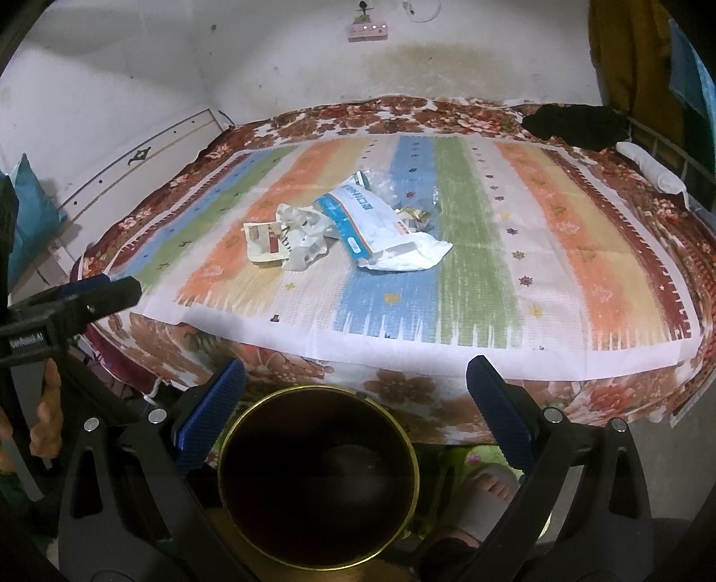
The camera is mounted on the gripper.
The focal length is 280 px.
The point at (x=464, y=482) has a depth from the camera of 38.6 centimetres.
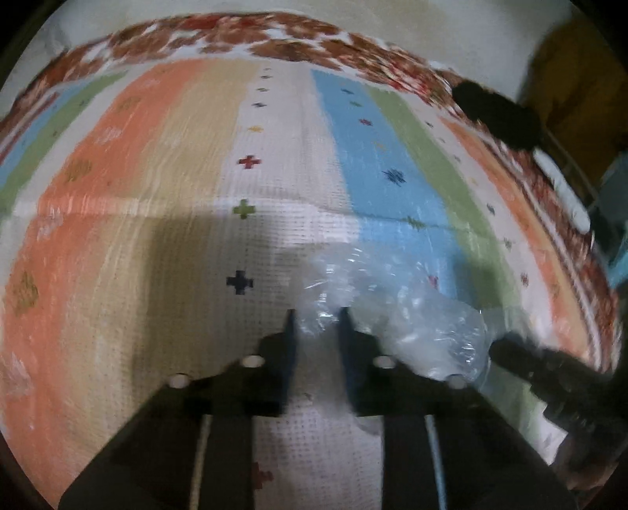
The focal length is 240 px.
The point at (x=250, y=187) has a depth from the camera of 18.0 centimetres.
